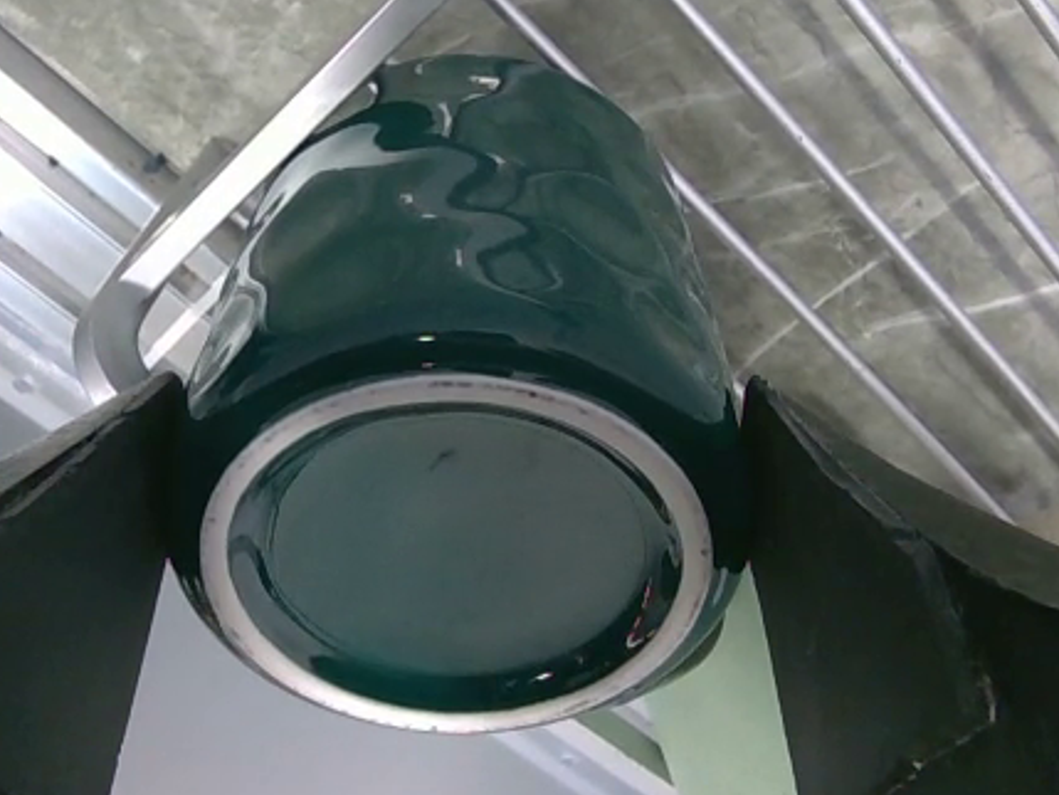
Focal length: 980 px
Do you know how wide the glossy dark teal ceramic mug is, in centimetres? 7.0 cm
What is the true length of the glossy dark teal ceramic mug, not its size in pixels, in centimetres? 10.8 cm
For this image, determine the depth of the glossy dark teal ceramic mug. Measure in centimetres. 12.6 cm
